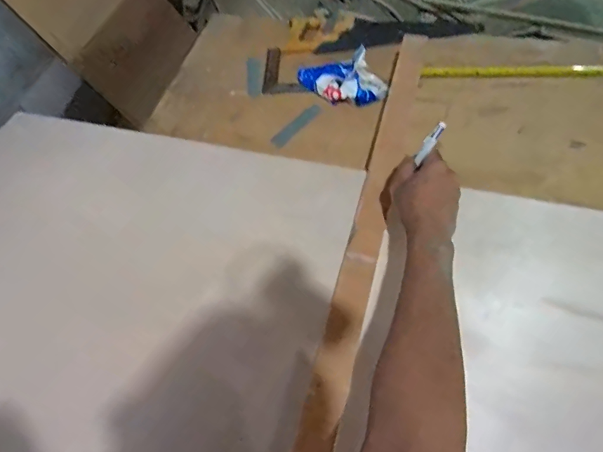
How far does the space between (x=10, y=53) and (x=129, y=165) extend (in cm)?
129.9

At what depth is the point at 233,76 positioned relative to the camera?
835 mm

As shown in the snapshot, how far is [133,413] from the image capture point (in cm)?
48.8

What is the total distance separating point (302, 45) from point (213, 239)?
0.47 m

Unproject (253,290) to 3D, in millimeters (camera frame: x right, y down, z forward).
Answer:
(-60, 81, 539)

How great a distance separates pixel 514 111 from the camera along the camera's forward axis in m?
0.72

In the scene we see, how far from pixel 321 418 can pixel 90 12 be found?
5.980 ft

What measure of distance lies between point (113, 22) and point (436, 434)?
1931 mm

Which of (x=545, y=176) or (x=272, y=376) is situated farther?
(x=545, y=176)

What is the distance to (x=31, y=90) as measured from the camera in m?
1.71

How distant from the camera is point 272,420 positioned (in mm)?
457

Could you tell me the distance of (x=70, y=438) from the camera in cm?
48.8

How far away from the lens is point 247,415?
0.47m

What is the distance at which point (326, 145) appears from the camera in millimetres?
760

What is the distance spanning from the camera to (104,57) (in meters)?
1.80

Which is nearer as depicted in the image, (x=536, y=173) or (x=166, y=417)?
(x=166, y=417)

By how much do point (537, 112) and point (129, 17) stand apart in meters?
1.65

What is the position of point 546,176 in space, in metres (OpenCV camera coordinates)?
(0.391, -0.079, 0.640)

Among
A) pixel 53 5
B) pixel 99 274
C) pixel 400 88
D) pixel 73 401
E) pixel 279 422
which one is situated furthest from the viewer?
pixel 53 5

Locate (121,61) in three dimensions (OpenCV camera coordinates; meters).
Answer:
(-0.752, -0.694, 1.837)

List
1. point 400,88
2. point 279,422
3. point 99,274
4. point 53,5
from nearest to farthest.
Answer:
point 279,422, point 99,274, point 400,88, point 53,5

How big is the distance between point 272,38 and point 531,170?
654mm

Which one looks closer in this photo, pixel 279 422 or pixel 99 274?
pixel 279 422
